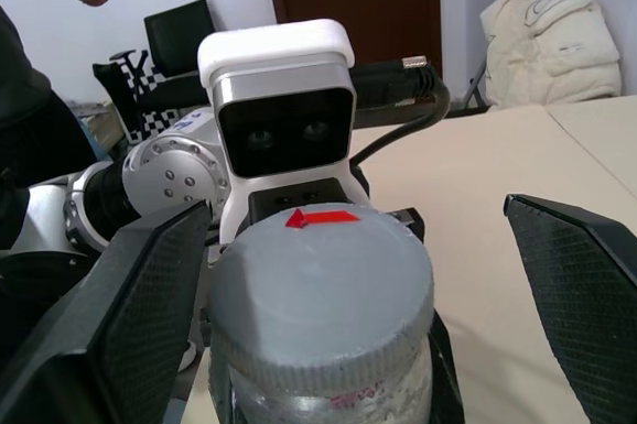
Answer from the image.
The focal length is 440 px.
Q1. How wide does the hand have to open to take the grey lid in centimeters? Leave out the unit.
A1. 4.2

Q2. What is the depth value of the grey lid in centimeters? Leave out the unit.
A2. 7.6

